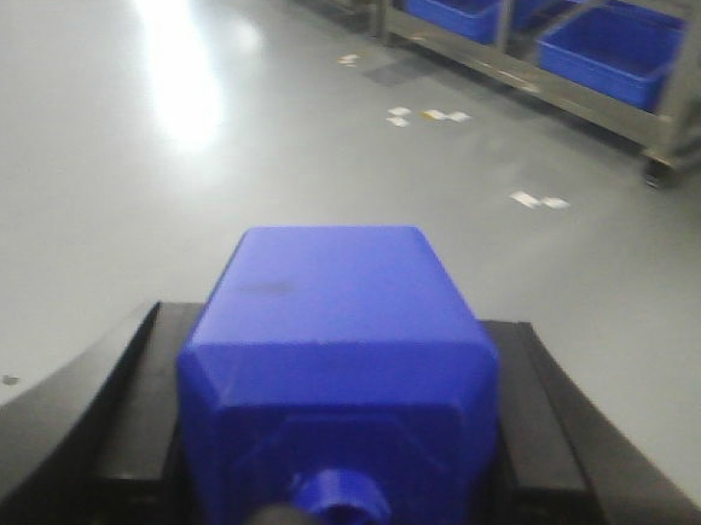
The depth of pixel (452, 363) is 0.09m.
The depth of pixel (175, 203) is 1.80m.
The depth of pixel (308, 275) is 0.11m.
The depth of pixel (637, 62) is 2.06m.
